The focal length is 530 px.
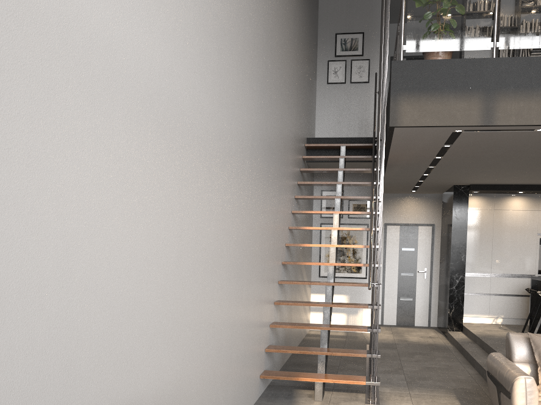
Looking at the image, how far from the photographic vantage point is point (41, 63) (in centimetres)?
177

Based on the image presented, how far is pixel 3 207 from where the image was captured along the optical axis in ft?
5.11

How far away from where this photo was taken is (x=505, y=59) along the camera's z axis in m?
4.98

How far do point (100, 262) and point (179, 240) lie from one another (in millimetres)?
875

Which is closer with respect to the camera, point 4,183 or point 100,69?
point 4,183

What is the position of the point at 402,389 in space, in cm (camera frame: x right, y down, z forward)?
(142, 200, 548)

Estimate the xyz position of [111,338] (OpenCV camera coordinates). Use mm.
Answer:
(-653, 554, 2148)

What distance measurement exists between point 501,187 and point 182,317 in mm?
7440

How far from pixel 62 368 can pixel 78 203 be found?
0.59 m

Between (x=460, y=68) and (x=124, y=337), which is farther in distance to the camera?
(x=460, y=68)

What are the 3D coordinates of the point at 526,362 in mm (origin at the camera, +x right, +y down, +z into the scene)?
(2131, 1321, 4236)

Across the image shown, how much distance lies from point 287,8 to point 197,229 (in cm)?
417

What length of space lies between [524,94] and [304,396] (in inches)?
138

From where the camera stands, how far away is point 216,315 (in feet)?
12.0

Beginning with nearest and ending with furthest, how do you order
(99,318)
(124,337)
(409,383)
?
(99,318)
(124,337)
(409,383)

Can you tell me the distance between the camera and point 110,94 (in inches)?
87.2

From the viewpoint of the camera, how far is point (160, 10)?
2751 millimetres

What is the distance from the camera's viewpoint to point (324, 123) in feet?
32.5

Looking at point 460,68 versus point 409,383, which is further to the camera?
point 409,383

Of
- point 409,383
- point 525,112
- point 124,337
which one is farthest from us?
point 409,383

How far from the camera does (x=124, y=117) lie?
2332 millimetres

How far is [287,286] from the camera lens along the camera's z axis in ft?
22.5

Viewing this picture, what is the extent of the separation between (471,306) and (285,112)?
5.20m
